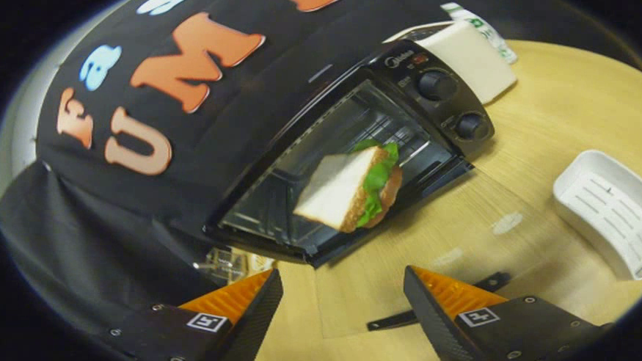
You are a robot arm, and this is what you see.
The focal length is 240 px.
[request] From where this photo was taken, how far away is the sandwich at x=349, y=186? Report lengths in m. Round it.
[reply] About 0.24m.
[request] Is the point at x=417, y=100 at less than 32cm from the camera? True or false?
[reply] True
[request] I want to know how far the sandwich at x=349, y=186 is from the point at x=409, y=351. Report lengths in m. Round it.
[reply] It's about 0.21m.
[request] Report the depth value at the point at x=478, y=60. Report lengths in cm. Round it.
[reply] I'd estimate 24cm.
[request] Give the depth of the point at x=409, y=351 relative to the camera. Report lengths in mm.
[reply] It's 164mm away.
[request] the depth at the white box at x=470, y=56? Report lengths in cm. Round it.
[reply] The white box at x=470, y=56 sits about 24cm away.
